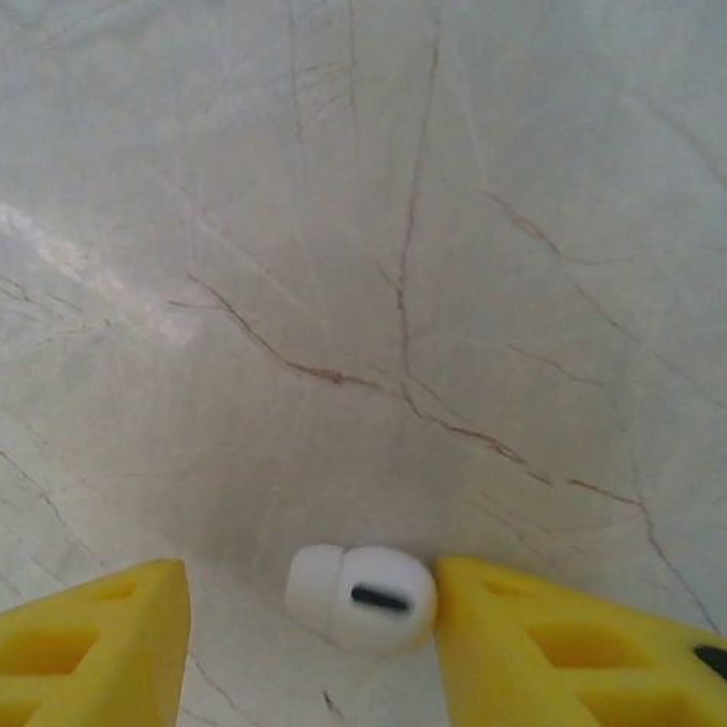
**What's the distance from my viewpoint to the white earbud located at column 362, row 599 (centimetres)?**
about 8 centimetres

